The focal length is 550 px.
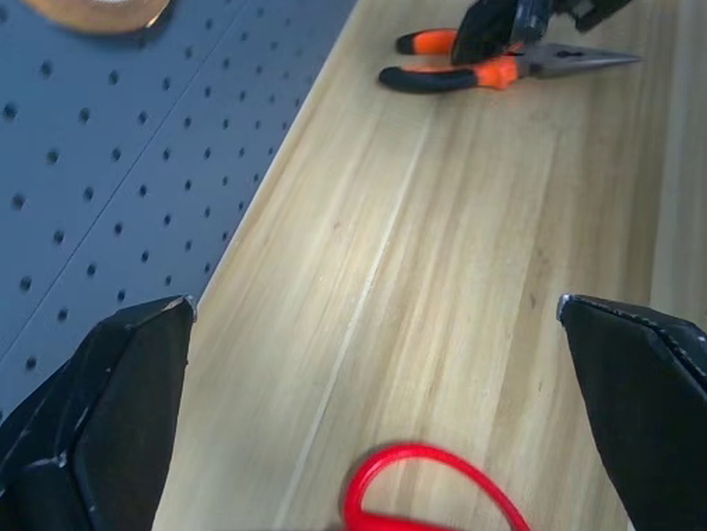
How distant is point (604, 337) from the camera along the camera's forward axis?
0.093m

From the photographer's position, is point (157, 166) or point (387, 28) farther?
point (387, 28)

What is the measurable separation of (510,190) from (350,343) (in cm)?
12.7

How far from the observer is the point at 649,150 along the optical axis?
0.311 metres

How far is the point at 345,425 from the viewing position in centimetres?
26.4

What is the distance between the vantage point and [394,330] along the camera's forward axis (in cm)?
28.5

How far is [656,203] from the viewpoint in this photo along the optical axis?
0.293m

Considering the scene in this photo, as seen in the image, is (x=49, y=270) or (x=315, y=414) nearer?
(x=49, y=270)

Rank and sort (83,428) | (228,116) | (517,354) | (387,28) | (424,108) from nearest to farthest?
(83,428)
(517,354)
(228,116)
(424,108)
(387,28)

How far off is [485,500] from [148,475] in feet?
0.625

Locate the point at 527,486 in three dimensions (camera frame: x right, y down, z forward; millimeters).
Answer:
(74, 94, 235)

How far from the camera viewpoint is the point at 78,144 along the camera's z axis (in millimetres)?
223

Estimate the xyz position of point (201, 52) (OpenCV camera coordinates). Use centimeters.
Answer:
(-7.8, -11.0, 28.2)

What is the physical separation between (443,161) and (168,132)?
16.1cm

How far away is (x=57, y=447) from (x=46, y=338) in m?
0.189

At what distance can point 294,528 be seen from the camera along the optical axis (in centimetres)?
24.4

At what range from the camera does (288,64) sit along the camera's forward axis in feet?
1.184

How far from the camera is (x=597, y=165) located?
31.3 cm

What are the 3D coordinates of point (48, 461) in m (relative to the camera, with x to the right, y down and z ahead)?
(-0.034, 0.022, 0.059)

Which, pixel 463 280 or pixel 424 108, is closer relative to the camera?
pixel 463 280

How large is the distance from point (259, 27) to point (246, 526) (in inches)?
10.66

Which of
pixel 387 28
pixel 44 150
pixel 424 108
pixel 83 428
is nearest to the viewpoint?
pixel 83 428

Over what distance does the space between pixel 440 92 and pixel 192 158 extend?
0.174 m
